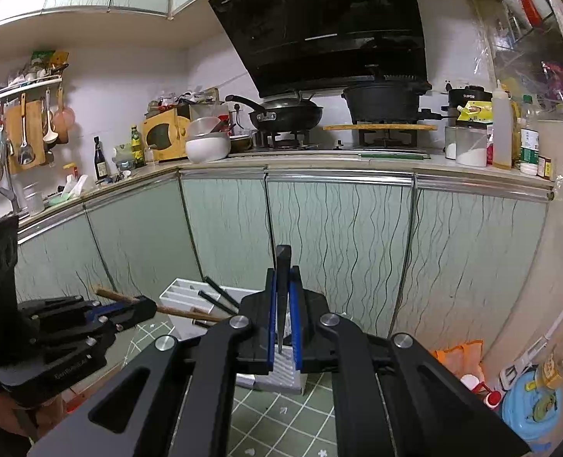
Find the depth of point (380, 270). I need it in mm. Digits only.
Answer:
664
Is the distance from the camera to point (234, 116) greater than the distance to point (347, 279)? (Y/N)
Answer:
Y
Quick one: point (257, 219) nearer the lens than point (125, 307)? (Y/N)
Answer:
N
Estimate the true distance between point (336, 209) and point (347, 279). I need it in mm. Digits only.
Answer:
239
